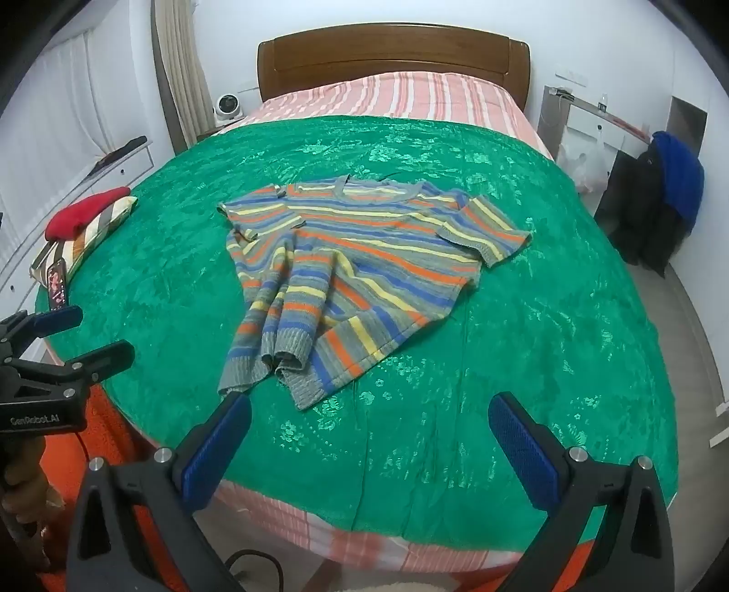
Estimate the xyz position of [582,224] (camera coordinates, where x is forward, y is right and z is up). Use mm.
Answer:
(441, 454, 186)

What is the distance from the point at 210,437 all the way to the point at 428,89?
1666 mm

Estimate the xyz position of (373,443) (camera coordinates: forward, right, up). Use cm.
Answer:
(22.3, 0.6, -11.3)

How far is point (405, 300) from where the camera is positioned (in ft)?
1.013

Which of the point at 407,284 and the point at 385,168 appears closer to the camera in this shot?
the point at 407,284

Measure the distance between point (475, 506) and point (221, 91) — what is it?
2797 millimetres

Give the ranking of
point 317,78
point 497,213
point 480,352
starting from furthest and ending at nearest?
point 317,78 > point 497,213 > point 480,352

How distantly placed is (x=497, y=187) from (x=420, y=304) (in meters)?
0.401

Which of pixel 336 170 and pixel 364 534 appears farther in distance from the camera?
pixel 336 170

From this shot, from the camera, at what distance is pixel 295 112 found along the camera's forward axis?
117.7cm

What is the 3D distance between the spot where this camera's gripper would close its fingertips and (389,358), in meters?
0.144

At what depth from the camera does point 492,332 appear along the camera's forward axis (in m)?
0.290

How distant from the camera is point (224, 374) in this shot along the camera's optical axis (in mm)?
251

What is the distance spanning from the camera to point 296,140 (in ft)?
2.551

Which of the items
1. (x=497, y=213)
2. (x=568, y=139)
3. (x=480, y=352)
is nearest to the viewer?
(x=480, y=352)

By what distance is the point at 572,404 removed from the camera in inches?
8.93

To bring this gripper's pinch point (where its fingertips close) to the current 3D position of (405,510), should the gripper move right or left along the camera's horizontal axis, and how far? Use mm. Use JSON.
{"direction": "right", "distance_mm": 31}

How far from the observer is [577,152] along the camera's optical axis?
3.560 feet

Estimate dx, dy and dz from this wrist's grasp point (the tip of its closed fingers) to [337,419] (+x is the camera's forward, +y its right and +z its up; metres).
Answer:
(0.108, -0.027, -0.059)

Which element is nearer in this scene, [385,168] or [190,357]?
[190,357]

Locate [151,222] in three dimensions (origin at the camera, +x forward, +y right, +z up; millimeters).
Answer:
(506, -519, 216)

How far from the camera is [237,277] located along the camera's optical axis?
0.353 m

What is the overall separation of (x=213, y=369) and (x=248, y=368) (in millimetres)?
53

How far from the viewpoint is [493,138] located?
78.6 centimetres

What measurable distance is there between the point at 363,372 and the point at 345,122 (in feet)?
3.361

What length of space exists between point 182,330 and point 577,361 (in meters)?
0.484

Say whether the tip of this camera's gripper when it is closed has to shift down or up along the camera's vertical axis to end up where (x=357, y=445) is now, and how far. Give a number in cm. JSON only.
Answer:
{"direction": "down", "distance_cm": 7.8}
